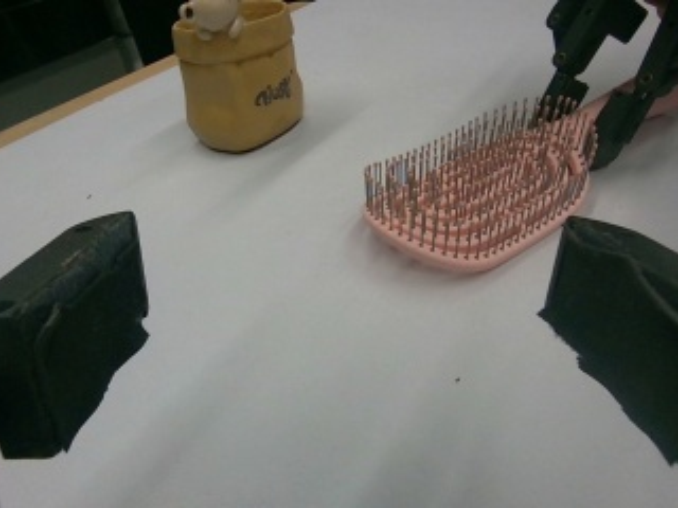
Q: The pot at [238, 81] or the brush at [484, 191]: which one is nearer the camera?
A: the brush
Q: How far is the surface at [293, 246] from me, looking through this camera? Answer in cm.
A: 23.1 cm
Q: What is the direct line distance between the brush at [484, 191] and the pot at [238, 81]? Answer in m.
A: 0.160 m
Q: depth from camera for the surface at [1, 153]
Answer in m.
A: 0.353 m
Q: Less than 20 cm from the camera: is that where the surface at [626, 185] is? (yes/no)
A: no
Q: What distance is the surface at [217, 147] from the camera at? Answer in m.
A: 0.308 m
